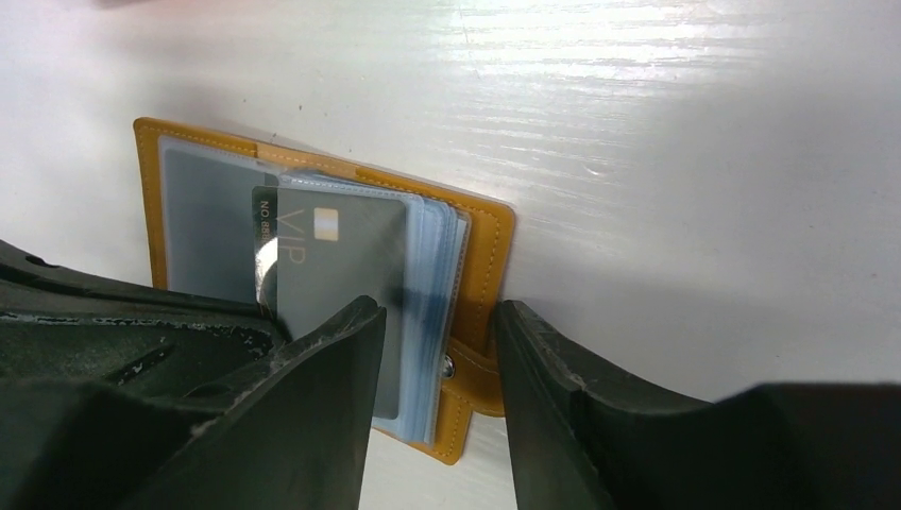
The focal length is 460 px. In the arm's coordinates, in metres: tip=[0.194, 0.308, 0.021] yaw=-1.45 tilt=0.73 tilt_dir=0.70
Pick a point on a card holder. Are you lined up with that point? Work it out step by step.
Card holder: pixel (471, 388)
Going straight down, the gripper lands at: (441, 307)
Offset right in the image ≈ 0.010 m
Offset up in the image ≈ -0.029 m
Image right, in the arm's axes = (cos(yaw), sin(yaw)) = (cos(-1.45), sin(-1.45)) = (0.121, -0.993)
Image up, in the arm's axes = (-sin(yaw), cos(yaw)) = (0.993, 0.121)
Move = offset right × image right + offset up × image up = 0.010 × (0.121, -0.993) + (-0.029) × (0.993, 0.121) = (-0.028, -0.013) m
Goal = tip + move = (0.194, 0.308) + (-0.028, -0.013) = (0.166, 0.295) m
Length of the move = √((-0.028)² + (-0.013)²) = 0.031 m
Lined up (within 0.02 m)? 0.031 ≥ 0.02, so no
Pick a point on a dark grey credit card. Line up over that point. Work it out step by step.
Dark grey credit card: pixel (333, 260)
Going straight down, the gripper lands at: (441, 307)
Offset right in the image ≈ -0.038 m
Offset up in the image ≈ 0.013 m
Image right, in the arm's axes = (cos(yaw), sin(yaw)) = (cos(-1.45), sin(-1.45)) = (0.121, -0.993)
Image up, in the arm's axes = (-sin(yaw), cos(yaw)) = (0.993, 0.121)
Move = offset right × image right + offset up × image up = -0.038 × (0.121, -0.993) + 0.013 × (0.993, 0.121) = (0.008, 0.039) m
Goal = tip + move = (0.194, 0.308) + (0.008, 0.039) = (0.202, 0.347) m
Length of the move = √(0.008² + 0.039²) = 0.040 m
Already lined up (within 0.02 m)? 0.040 ≥ 0.02, so no
